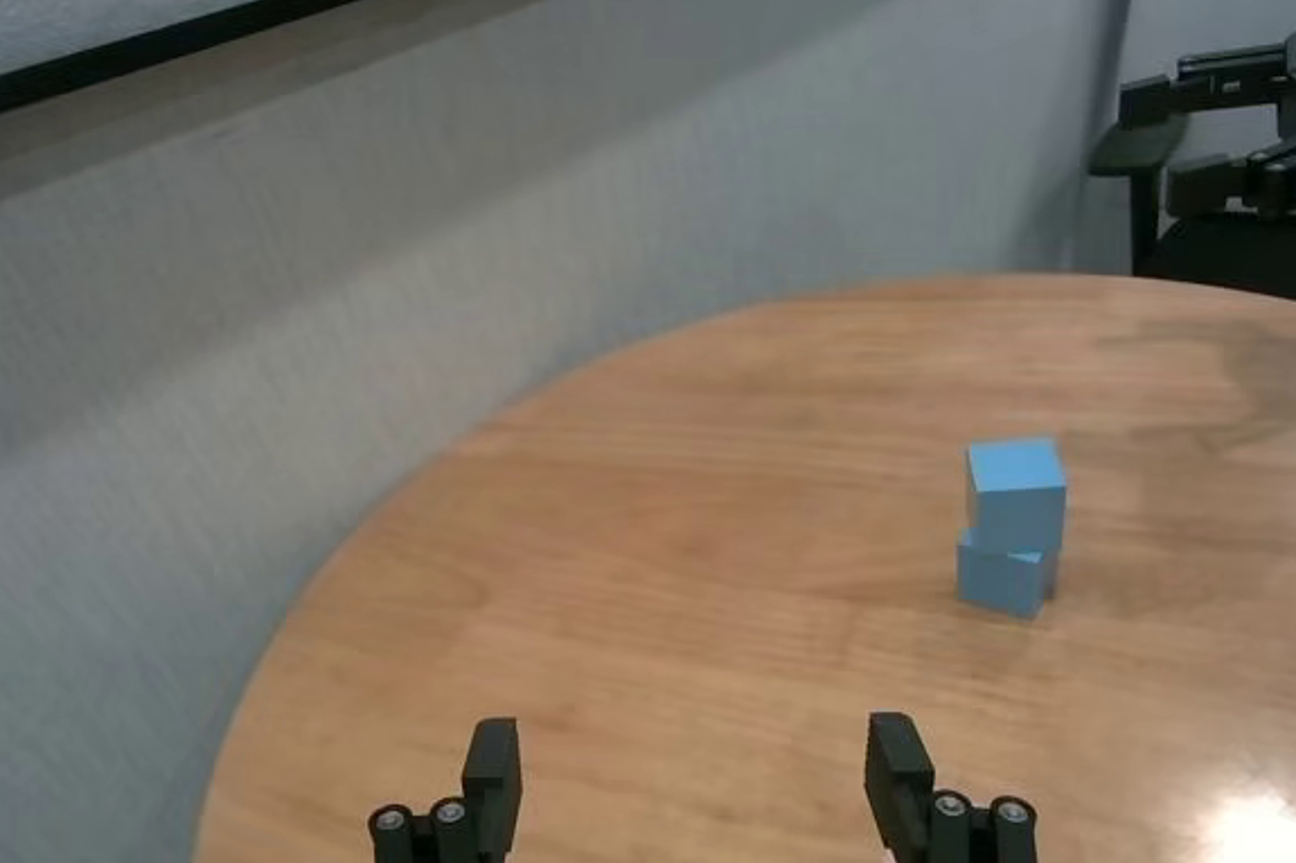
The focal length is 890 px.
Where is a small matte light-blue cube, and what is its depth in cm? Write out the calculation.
Pixel: (1015, 474)
Edge pixels: (1014, 441), (1019, 551)
Size in the image = sqrt((1019 - 1014)^2 + (551 - 441)^2) = 110 px
True size: about 4.0 cm
Depth = focal length * true size / size in the image = 890 * 4.0 / 110 = 32.4 cm
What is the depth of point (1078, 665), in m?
0.32
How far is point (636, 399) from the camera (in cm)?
53.8
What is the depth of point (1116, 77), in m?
1.25
